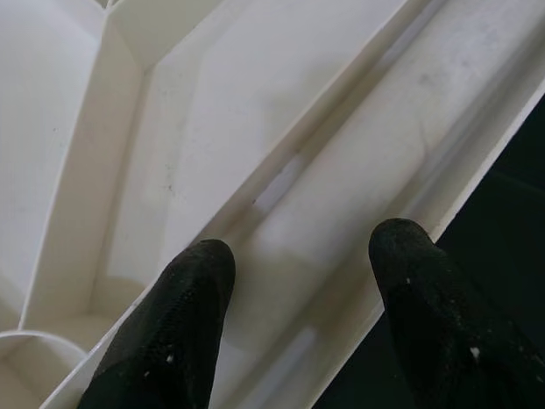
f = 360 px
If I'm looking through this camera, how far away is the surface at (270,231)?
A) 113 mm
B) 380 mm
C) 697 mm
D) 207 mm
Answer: A
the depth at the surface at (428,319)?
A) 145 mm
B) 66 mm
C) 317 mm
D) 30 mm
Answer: B
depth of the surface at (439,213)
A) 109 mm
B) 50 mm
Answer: A
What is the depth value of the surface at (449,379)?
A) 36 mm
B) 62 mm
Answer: B
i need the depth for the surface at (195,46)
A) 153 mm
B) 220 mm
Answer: A
